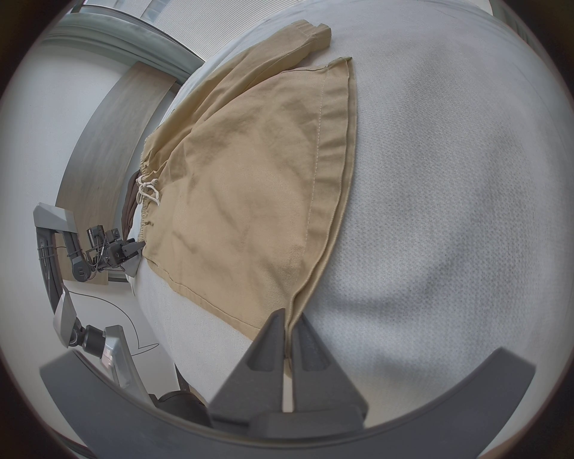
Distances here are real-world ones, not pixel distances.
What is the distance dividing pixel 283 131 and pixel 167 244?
21.6cm

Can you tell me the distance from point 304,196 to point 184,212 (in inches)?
6.44

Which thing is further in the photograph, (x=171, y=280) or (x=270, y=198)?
(x=171, y=280)

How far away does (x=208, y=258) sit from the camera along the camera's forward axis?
0.13 metres

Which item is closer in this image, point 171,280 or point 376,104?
point 376,104

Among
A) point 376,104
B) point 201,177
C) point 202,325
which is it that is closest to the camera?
point 376,104

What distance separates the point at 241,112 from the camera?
0.13 metres

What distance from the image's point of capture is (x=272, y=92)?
0.11 m

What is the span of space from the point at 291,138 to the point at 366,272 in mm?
98

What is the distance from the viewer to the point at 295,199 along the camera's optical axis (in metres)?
0.09

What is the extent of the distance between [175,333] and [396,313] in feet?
0.90

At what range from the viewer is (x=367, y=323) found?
6.4 centimetres

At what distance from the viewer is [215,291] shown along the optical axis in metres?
0.12

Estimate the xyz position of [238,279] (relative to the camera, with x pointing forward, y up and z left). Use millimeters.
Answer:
(112, -38, 36)

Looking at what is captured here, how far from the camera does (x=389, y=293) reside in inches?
2.42

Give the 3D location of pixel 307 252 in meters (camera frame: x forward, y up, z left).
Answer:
(0.082, -0.012, -0.011)

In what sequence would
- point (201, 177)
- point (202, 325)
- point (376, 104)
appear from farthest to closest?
point (201, 177) > point (202, 325) > point (376, 104)

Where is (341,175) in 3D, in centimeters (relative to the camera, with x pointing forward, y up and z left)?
(8.0, 3.0, -3.1)

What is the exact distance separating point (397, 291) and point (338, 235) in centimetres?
4.0

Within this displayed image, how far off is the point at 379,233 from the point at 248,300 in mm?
94

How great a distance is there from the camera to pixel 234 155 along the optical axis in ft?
0.44

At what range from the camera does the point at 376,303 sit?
0.06 metres

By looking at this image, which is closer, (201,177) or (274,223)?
(274,223)
